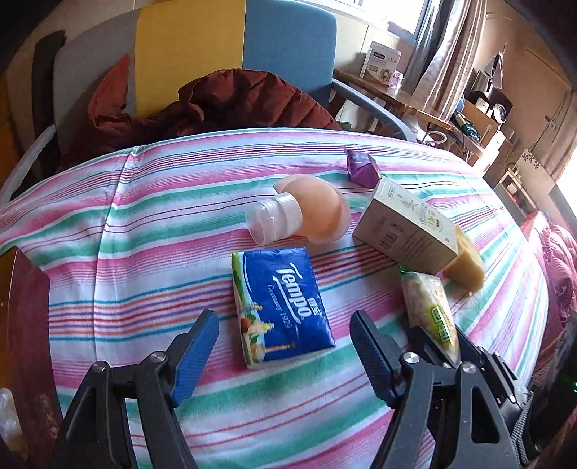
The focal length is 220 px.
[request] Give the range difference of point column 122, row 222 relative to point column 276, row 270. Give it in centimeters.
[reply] It's 3.2 cm farther away.
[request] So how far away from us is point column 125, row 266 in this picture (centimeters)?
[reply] I'd estimate 14.9 cm.
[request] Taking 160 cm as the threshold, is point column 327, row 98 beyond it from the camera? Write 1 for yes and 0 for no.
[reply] 0
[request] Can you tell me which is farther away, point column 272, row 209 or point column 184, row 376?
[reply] Probably point column 272, row 209.
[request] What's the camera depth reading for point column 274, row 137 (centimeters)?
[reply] Somewhere near 28.9 cm.
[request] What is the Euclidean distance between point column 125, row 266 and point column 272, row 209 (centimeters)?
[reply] Best guess: 13.0 cm.
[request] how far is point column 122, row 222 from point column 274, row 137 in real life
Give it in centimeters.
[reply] roughly 23.0 cm
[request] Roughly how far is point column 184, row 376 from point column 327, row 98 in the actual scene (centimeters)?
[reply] They're about 98.8 cm apart.
